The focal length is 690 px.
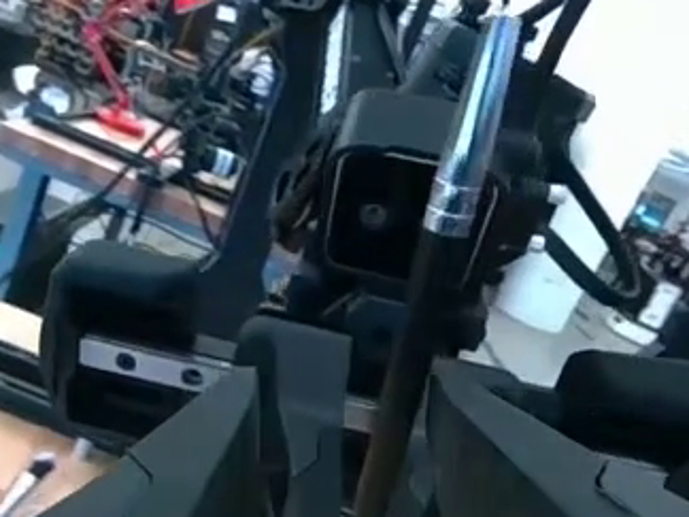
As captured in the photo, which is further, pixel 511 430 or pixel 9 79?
pixel 9 79

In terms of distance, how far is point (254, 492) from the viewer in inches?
3.60

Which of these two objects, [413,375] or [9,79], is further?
[9,79]

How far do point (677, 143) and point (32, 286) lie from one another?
434.8 centimetres

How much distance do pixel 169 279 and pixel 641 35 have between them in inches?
201.40

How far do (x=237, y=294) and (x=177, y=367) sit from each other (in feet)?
1.00

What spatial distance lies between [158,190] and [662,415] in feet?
4.72

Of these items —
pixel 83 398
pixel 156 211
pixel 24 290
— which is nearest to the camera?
pixel 83 398

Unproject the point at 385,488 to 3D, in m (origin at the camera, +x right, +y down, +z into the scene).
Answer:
(0.007, 0.039, 0.115)

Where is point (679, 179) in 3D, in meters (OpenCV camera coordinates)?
(2.260, -0.529, 4.854)

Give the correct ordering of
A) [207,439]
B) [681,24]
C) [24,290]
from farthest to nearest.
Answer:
[681,24] > [24,290] > [207,439]

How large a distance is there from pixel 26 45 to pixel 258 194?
16.458 feet

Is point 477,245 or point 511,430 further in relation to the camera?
point 477,245

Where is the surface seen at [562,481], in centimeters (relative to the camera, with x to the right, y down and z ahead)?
(2.2, 2.3, 7.1)

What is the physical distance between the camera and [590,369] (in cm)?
19.2

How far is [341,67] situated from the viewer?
0.40 m

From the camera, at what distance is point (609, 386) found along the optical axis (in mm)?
188

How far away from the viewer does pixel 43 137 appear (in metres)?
1.53

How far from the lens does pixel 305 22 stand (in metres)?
0.49

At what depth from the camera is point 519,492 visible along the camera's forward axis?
2.96 inches

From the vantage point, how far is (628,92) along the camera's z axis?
4768 millimetres

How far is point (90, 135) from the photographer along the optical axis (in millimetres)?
1685

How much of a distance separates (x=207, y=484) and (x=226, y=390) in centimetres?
2.8
